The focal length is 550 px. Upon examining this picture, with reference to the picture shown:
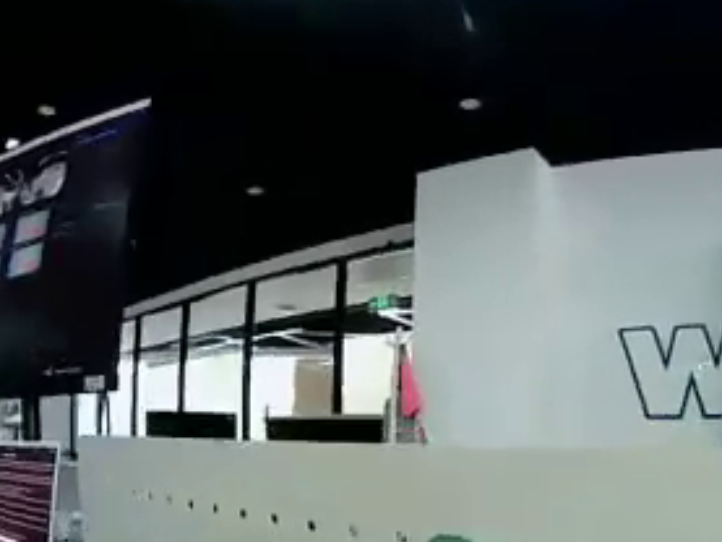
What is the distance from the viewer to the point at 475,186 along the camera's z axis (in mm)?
3001

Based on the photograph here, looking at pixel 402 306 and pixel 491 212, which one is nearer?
pixel 491 212

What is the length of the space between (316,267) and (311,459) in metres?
4.11

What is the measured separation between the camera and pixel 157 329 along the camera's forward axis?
572.9 cm

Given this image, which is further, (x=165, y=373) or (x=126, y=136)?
(x=165, y=373)

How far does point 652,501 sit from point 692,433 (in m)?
2.45

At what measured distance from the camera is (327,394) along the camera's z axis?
4.16 meters

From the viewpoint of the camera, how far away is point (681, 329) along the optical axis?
2241 millimetres

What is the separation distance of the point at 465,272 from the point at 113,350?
246.8 centimetres

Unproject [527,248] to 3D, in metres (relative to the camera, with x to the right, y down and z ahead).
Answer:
(0.831, -0.128, 2.719)

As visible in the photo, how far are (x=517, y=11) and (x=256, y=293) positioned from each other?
337.0 cm

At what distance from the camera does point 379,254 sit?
3.98m

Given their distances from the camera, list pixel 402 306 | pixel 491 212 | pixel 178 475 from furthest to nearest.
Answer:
1. pixel 402 306
2. pixel 491 212
3. pixel 178 475

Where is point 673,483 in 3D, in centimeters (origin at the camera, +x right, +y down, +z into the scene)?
(10.0, 6.6, 14.8)

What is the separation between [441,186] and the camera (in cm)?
313.5

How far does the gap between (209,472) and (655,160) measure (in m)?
2.82

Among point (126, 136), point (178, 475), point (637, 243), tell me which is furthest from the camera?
point (637, 243)

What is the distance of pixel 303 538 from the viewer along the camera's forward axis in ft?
0.78

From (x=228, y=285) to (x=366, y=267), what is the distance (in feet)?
4.97

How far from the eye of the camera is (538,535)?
17.1cm

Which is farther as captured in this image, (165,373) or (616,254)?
(165,373)

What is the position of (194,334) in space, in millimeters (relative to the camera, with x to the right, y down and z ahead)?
(-1663, 546, 5306)

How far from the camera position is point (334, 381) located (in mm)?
4135
